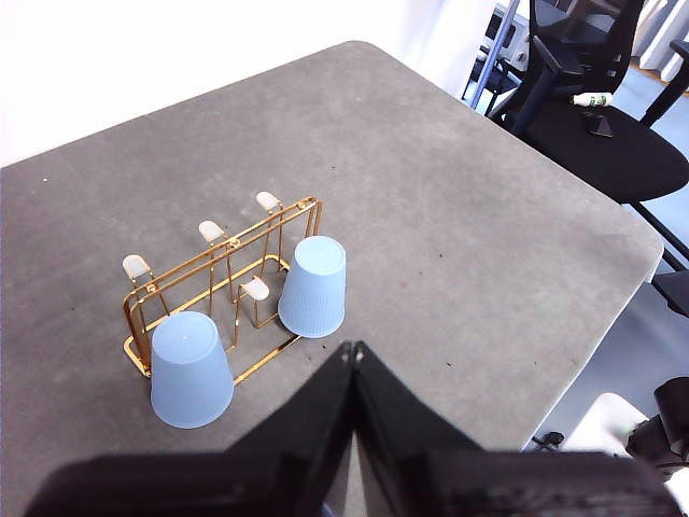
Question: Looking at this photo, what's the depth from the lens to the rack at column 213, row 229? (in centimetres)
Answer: 54.0 centimetres.

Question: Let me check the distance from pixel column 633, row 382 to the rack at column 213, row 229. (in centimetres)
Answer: 155.7 centimetres.

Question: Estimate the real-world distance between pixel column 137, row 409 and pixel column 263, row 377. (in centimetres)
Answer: 14.2 centimetres.

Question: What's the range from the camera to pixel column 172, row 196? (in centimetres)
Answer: 75.1 centimetres.

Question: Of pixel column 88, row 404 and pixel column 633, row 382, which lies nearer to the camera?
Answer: Pixel column 88, row 404.

